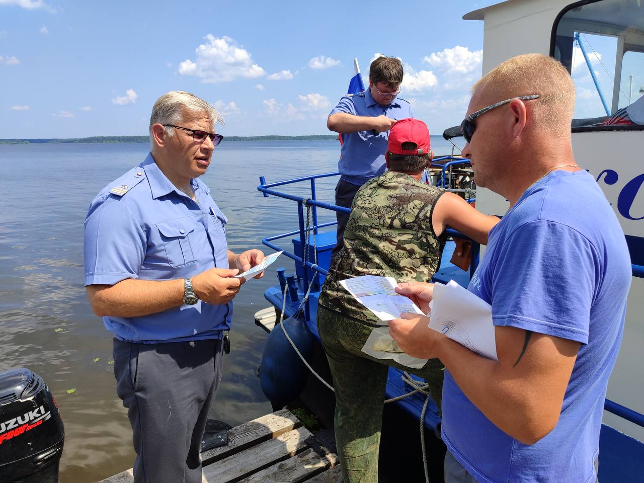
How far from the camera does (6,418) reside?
7.11 feet

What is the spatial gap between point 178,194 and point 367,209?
901mm

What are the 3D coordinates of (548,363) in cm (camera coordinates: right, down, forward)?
(47, 25, 91)

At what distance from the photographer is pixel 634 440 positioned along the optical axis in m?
2.51

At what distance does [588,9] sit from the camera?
2.53 m

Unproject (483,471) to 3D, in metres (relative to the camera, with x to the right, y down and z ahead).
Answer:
(0.44, 0.63, 1.19)

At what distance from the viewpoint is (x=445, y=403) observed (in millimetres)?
1365

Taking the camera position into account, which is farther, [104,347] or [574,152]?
[104,347]

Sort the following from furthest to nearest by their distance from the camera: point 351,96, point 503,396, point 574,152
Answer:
1. point 351,96
2. point 574,152
3. point 503,396

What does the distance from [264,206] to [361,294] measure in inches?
668

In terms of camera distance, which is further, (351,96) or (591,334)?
(351,96)

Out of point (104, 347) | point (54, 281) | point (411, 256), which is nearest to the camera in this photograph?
point (411, 256)

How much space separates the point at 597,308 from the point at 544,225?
0.24 metres

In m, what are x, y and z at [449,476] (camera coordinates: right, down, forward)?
(0.40, 0.74, 1.37)

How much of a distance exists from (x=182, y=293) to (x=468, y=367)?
4.18 feet

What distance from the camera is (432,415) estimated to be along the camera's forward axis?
8.55 feet

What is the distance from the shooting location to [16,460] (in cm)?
216

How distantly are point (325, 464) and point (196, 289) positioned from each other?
1800 mm

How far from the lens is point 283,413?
3473mm

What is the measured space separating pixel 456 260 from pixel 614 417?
4.82 feet

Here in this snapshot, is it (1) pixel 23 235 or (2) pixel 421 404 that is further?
(1) pixel 23 235

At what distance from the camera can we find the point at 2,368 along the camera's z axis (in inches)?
234

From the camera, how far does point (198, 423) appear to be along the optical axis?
7.52 ft
